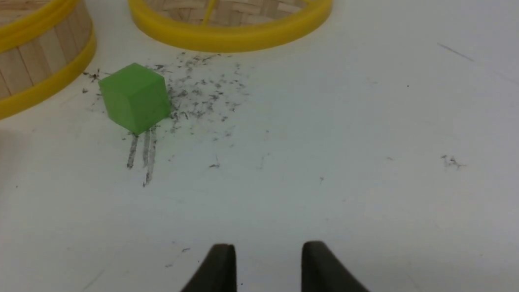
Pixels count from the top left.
Which way should the camera pan to push the steamer basket @ (11, 38) further from the centre of the view, left or right?
right
Should a planner that only sees the left half of the picture be able to grasp the steamer basket @ (11, 38)?
yes
